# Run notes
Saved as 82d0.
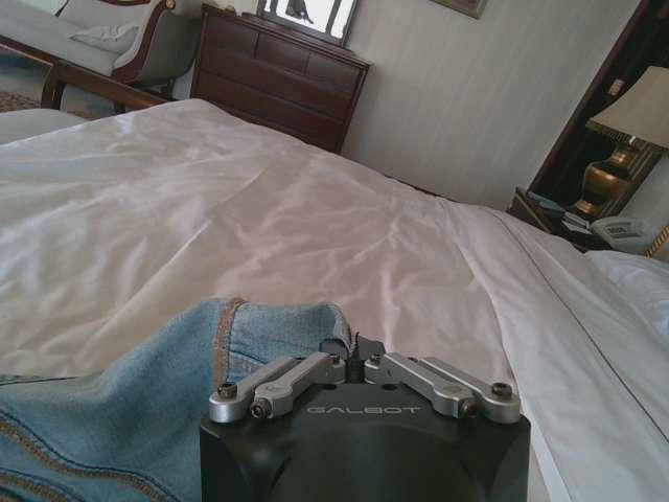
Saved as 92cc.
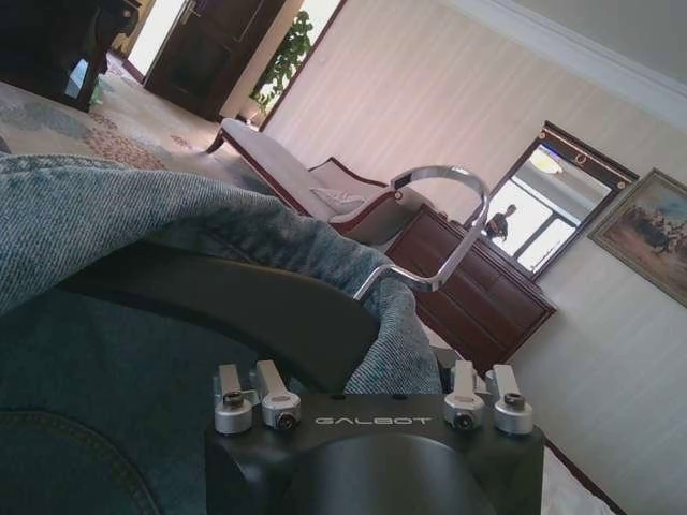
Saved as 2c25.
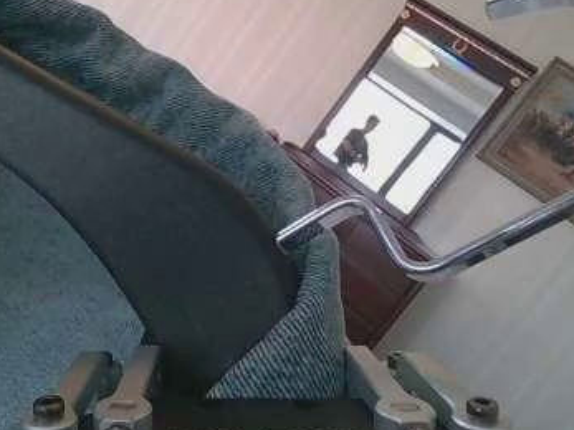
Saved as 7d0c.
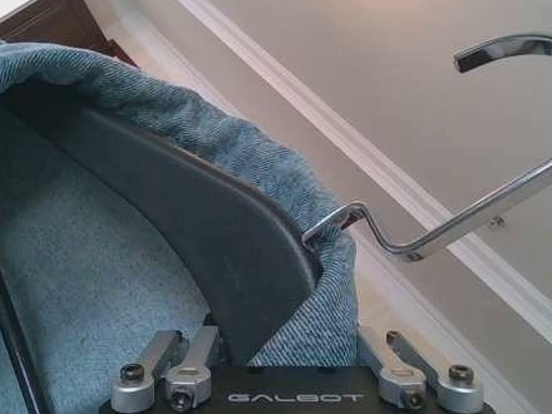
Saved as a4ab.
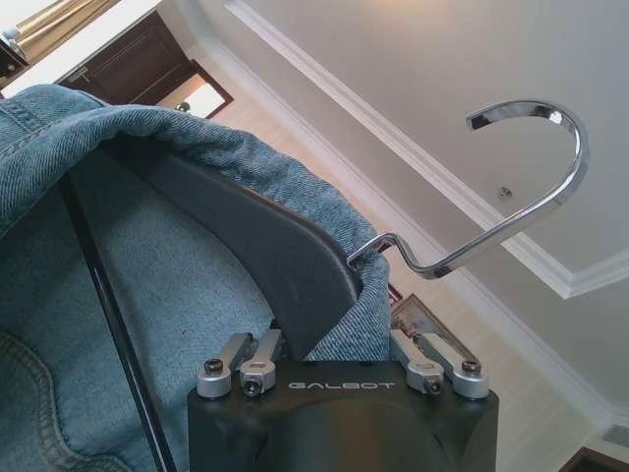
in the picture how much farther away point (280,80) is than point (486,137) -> ~5.6 feet
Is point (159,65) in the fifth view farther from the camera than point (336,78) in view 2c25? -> yes
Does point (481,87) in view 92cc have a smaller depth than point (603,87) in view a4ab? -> no
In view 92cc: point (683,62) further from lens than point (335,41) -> no
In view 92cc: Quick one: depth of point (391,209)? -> ~10.1 feet
